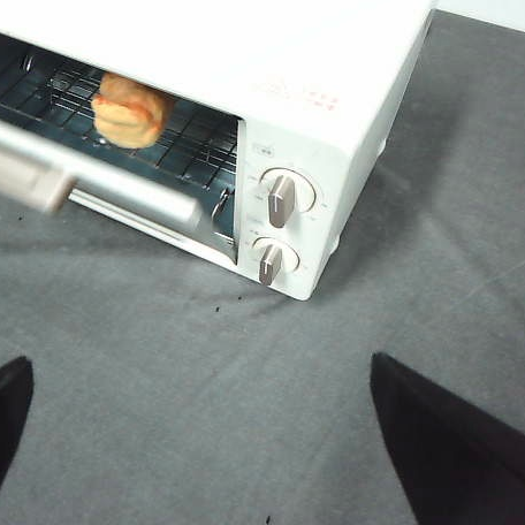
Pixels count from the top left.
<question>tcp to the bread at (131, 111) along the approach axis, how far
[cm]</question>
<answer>around 28.0 cm</answer>
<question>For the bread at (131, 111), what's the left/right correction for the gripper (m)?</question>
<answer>left 0.050 m</answer>
